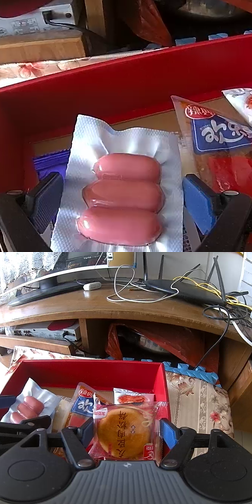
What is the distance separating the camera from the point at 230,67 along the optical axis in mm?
253

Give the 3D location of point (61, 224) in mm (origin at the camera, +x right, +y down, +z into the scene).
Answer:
(-34, 52, 139)

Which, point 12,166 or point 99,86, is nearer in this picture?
point 12,166

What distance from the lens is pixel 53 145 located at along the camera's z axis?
0.841ft

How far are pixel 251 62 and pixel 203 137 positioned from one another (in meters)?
0.114

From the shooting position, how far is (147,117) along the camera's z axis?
259 millimetres

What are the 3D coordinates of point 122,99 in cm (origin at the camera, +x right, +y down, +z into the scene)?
(-0.3, -2.3, 24.6)

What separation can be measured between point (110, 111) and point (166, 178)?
114 millimetres

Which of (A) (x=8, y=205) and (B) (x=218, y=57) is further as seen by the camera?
(B) (x=218, y=57)

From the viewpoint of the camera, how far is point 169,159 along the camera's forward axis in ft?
0.518

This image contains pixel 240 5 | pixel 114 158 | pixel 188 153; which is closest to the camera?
pixel 114 158

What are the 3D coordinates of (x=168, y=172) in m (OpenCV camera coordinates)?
(0.023, 0.026, 0.154)

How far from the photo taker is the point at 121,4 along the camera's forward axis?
346 mm

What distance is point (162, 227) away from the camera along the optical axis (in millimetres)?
139

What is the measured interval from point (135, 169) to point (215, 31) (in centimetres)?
29.8

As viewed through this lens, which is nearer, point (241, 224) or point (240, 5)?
point (241, 224)

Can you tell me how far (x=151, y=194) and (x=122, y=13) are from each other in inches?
11.03

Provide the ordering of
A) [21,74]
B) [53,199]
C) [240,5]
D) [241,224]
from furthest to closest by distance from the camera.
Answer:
[240,5]
[21,74]
[53,199]
[241,224]

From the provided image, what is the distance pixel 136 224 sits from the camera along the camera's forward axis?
132 mm

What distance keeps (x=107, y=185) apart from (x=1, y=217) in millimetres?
70

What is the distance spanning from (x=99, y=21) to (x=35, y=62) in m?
0.090

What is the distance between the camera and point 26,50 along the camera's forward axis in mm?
287

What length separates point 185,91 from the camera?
0.847 feet
